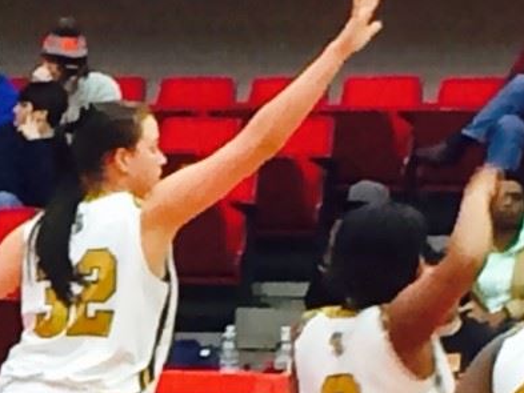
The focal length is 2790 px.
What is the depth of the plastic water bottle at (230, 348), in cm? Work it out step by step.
Endpoints: (229, 325), (229, 372)
Real size ≈ 22.9 cm
Size in the image = 372 − 325 = 47 px
Depth = focal length × real size ÷ size in the image = 2790 × 22.9 ÷ 47 = 1359.4 cm
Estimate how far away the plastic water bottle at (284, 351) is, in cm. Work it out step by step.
Endpoints: (289, 325), (281, 372)
Real size ≈ 22.1 cm
Size in the image = √((289 − 281)² + (372 − 325)²) = 48 px
Depth = focal length × real size ÷ size in the image = 2790 × 22.1 ÷ 48 = 1284.6 cm
